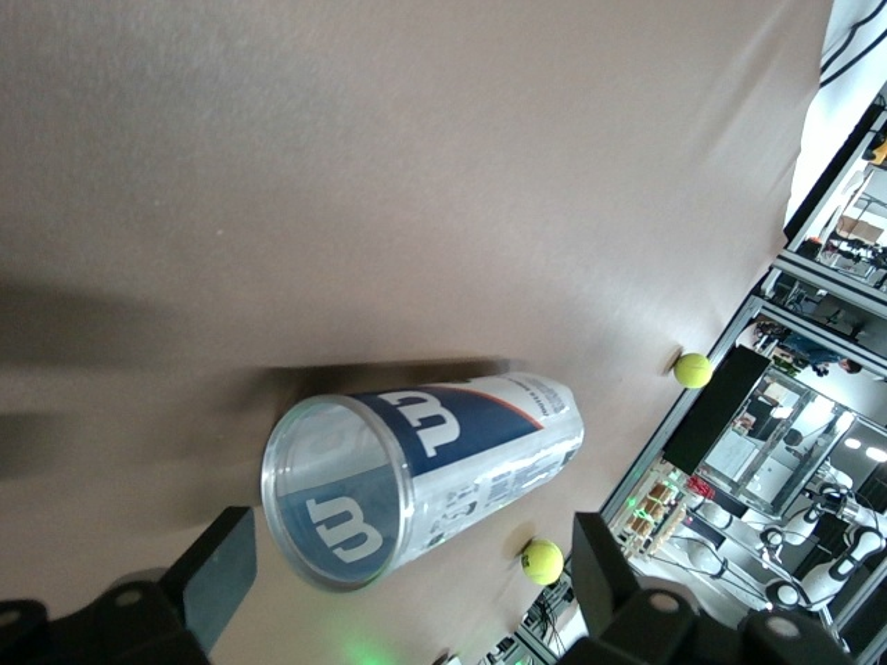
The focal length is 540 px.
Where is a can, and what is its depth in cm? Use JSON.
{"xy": [374, 477], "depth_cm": 20.6}
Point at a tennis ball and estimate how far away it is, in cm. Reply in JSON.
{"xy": [541, 557], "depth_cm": 84.3}
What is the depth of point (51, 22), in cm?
10.2
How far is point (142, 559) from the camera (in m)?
0.201
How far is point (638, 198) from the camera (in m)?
0.395
